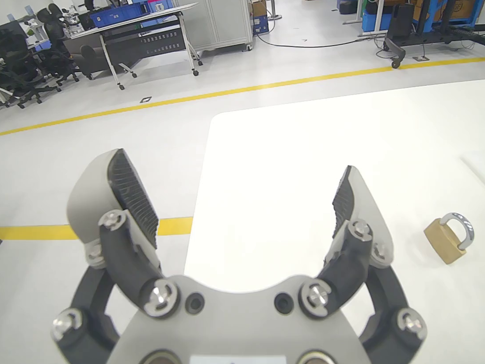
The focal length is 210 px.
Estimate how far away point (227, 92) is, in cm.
221.6
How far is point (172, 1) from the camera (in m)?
2.639
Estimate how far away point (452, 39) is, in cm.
192.3
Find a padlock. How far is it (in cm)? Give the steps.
Location: (444, 240)
Endpoints: (439, 218), (465, 253)
Apparent size = √((465 - 439)² + (253 - 218)²) = 44 px
Real size ≈ 4.5 cm
Distance from the camera = focal length × real size / apparent size = 210 × 4.5 / 44 = 21.5 cm
